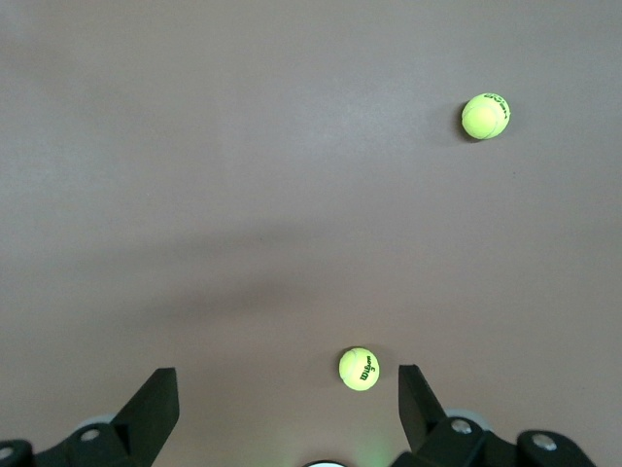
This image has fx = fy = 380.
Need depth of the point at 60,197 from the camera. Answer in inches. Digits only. 24.2
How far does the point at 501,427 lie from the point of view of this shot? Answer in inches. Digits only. 27.9
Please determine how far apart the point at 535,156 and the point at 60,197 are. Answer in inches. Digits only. 30.9
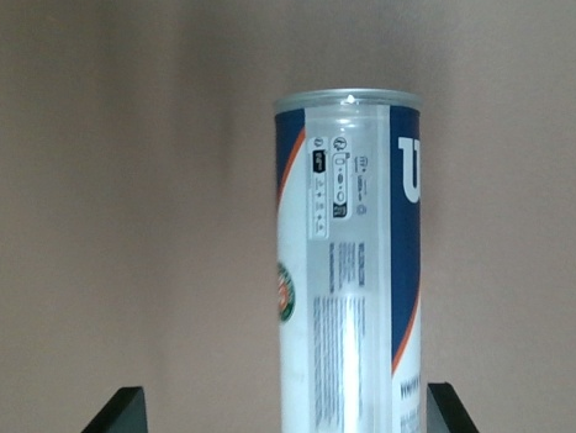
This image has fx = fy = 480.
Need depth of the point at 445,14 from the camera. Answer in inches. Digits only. 10.6
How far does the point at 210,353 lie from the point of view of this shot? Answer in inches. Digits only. 11.9
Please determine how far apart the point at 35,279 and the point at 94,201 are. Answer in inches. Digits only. 2.6
